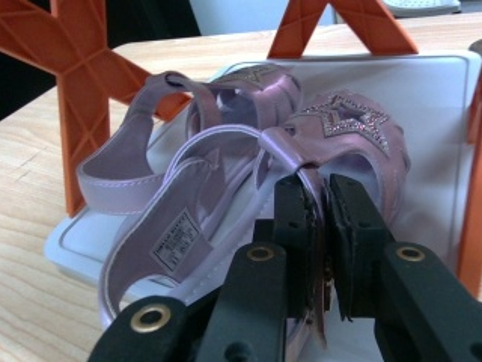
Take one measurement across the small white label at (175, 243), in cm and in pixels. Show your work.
Physical size: about 2.5 cm
Edge pixels: (161, 262), (194, 221)
Size in pixels = sqrt((194 - 161)^2 + (262 - 221)^2) = 53 px
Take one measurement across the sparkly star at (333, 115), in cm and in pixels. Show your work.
Physical size: about 3.3 cm
Edge pixels: (307, 108), (378, 128)
Size in pixels = sqrt((378 - 307)^2 + (128 - 108)^2) = 74 px
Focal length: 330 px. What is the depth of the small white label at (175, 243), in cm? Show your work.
Depth = focal length * physical size / size in pixels = 330 * 2.5 / 53 = 15.6 cm
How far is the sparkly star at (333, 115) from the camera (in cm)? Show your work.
Depth = focal length * physical size / size in pixels = 330 * 3.3 / 74 = 14.7 cm
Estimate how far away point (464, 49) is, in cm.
28.5
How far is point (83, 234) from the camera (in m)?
0.207
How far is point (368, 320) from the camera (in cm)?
12.5
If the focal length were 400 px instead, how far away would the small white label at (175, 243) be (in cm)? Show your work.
Depth = focal length * physical size / size in pixels = 400 * 2.5 / 53 = 18.9 cm
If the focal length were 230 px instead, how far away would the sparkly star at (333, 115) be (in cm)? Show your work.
Depth = focal length * physical size / size in pixels = 230 * 3.3 / 74 = 10.3 cm
